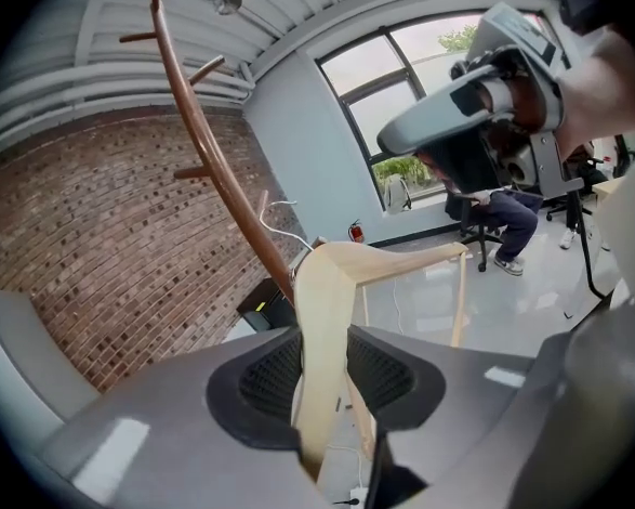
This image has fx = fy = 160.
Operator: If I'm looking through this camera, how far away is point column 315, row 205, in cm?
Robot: Around 210.0 centimeters.
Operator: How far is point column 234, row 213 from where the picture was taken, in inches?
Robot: Approximately 8.5 inches.
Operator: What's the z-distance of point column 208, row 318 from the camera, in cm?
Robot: That's 109.8 centimeters.
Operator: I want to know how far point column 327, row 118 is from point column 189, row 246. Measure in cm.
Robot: 186.1 centimeters or so.
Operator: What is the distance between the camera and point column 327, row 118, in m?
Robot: Estimated at 1.476 meters.
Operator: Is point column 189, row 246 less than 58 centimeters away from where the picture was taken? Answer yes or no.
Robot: No.
